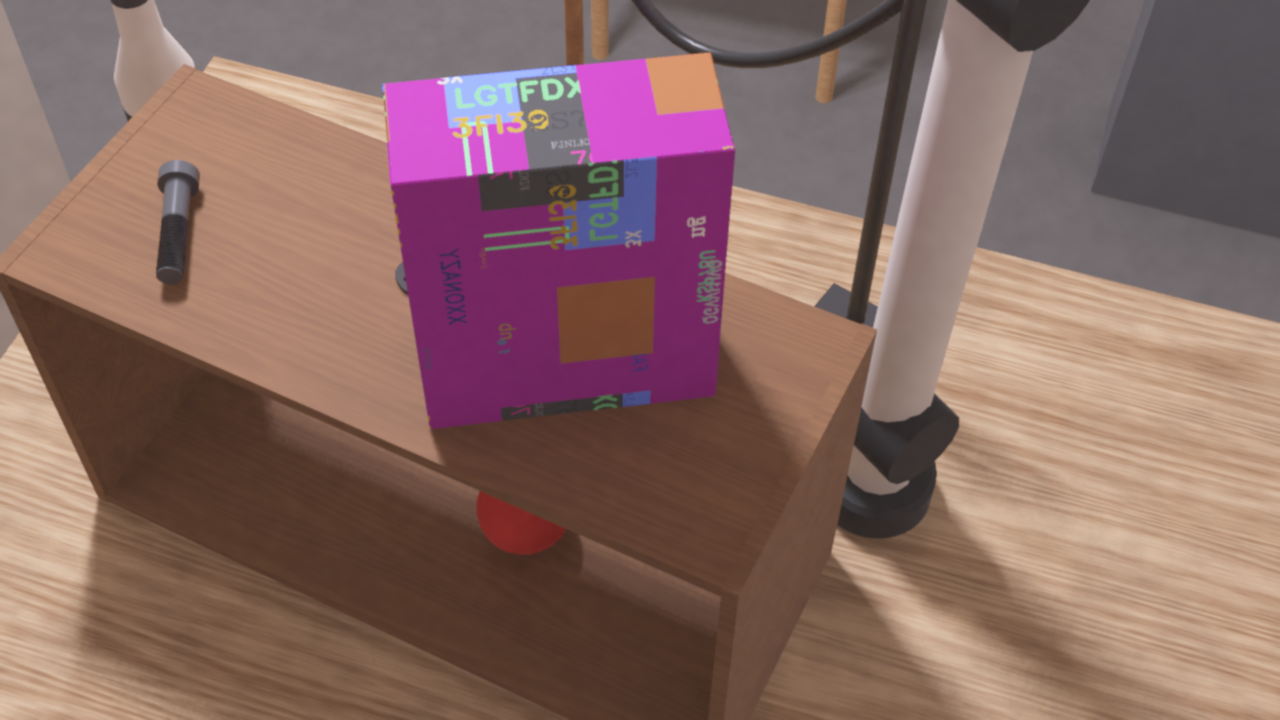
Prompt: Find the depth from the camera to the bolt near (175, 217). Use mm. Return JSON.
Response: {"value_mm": 988}

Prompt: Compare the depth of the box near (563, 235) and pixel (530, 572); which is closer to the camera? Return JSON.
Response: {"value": "box near (563, 235)"}

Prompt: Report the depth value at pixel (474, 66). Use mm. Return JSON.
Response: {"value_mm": 2746}

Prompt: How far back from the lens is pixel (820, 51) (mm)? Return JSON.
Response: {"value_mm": 1068}

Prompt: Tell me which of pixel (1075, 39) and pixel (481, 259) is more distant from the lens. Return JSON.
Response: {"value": "pixel (1075, 39)"}

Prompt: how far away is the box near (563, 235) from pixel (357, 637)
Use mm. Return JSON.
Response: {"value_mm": 436}

